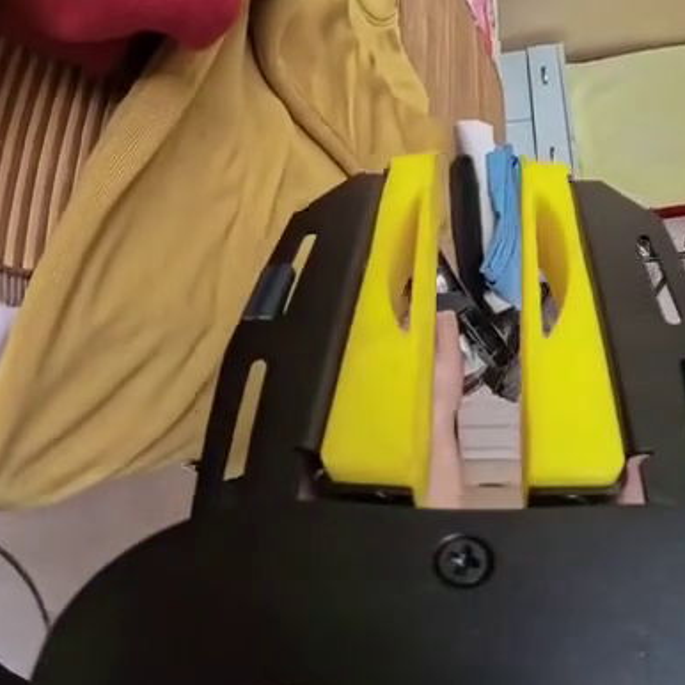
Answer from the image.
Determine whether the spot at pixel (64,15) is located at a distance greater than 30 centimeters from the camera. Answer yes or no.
No
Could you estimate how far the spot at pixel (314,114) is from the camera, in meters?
The camera is separated from the spot at pixel (314,114) by 0.411 meters.
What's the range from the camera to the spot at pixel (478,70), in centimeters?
The camera is separated from the spot at pixel (478,70) by 130.4 centimeters.
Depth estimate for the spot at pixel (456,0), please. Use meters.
The distance between the lens and the spot at pixel (456,0) is 1.076 meters.
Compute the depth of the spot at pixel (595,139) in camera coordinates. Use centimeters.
Measured from the camera, the spot at pixel (595,139) is 262.2 centimeters away.
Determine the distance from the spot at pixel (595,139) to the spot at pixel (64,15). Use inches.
The distance from the spot at pixel (595,139) to the spot at pixel (64,15) is 125.3 inches.
